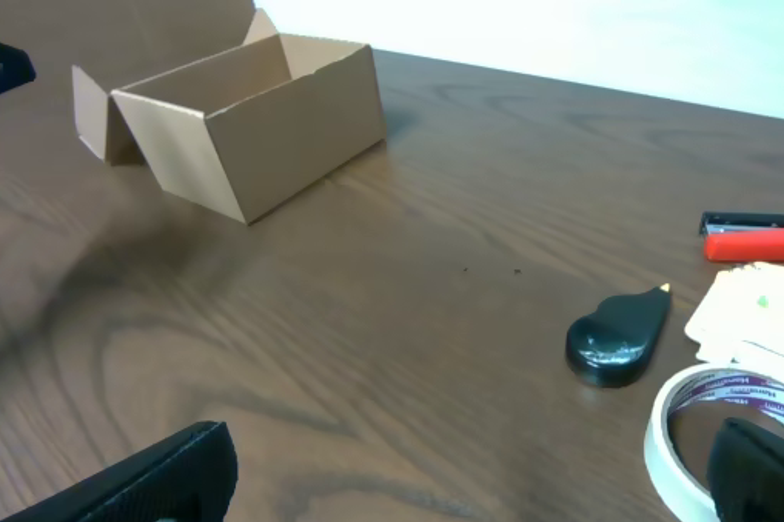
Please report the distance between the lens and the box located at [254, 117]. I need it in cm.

Around 40.2 cm.

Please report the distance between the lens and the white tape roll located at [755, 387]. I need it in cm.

Around 26.0 cm.

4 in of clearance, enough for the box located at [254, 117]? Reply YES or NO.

NO.

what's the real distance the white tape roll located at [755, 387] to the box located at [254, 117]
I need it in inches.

Around 15.7 in.

